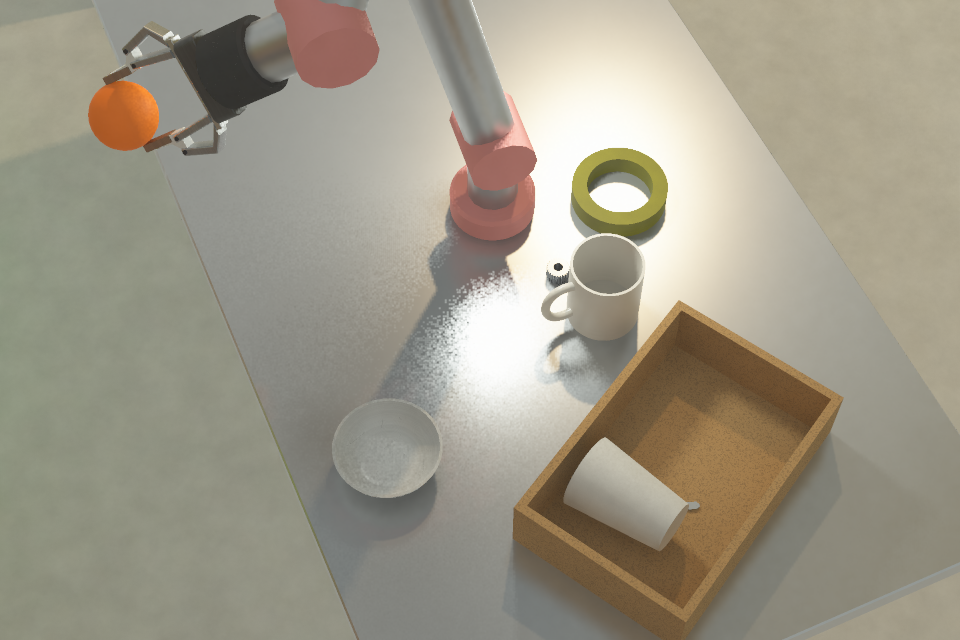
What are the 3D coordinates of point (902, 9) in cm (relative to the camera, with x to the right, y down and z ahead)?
(77.6, -57.1, 290.7)

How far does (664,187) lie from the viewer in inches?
71.70

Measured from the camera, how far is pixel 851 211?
266.8cm

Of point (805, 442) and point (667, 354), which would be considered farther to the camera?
point (667, 354)

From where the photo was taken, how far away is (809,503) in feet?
5.373

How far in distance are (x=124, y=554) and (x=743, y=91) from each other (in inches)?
52.34

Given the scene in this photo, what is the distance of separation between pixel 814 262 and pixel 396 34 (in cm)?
59.3

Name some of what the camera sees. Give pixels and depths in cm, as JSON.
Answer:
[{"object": "mug", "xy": [602, 274], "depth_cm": 176.9}]

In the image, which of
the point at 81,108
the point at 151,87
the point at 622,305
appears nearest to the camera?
the point at 622,305

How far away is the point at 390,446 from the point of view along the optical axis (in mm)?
1669

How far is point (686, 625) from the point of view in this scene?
150.9 cm

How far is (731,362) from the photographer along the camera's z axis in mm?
1686

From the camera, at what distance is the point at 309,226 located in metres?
1.823

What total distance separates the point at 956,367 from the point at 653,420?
1.001 m

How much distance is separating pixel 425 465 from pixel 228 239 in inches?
14.73

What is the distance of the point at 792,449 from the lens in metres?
1.667

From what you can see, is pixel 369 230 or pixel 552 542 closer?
pixel 552 542

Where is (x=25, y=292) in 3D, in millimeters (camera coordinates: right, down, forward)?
(-743, -45, 2586)
